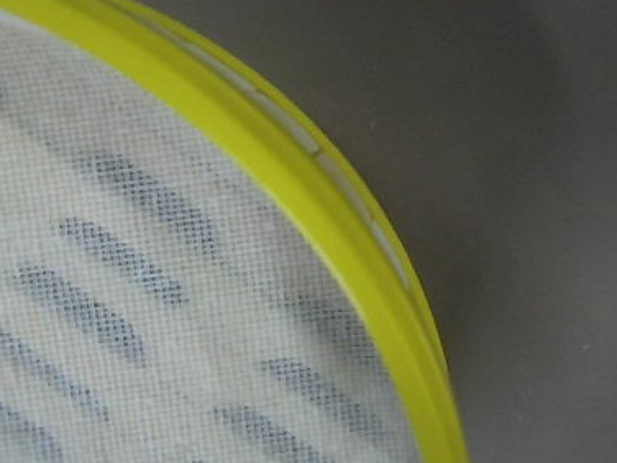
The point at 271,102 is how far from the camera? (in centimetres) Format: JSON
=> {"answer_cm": 11.5}
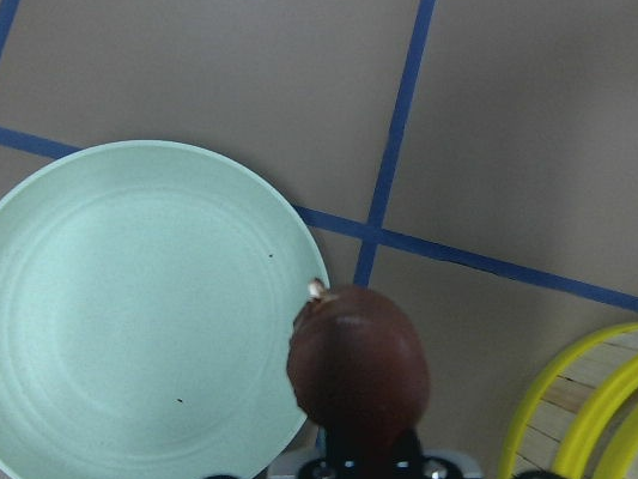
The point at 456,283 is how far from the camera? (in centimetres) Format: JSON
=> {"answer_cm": 35.3}
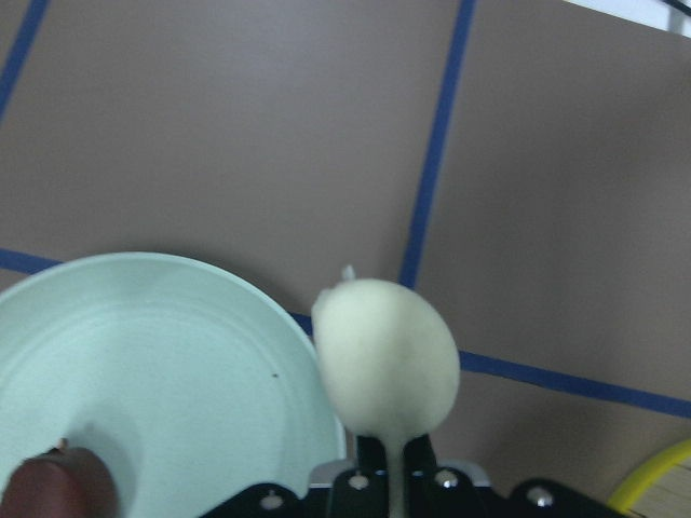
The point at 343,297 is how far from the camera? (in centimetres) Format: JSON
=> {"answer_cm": 16.1}
